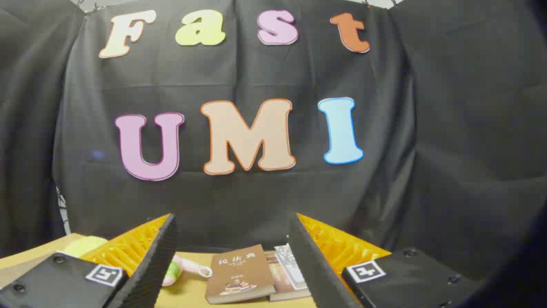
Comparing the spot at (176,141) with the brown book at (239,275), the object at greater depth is the spot at (176,141).
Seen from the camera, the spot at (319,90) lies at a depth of 35.3 inches.
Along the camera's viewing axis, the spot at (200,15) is 32.1 inches out.
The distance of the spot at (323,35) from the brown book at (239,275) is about 43.3 inches.
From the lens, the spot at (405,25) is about 34.4 inches away.
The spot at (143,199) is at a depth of 31.7 inches.
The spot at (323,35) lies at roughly 35.3 inches from the camera.
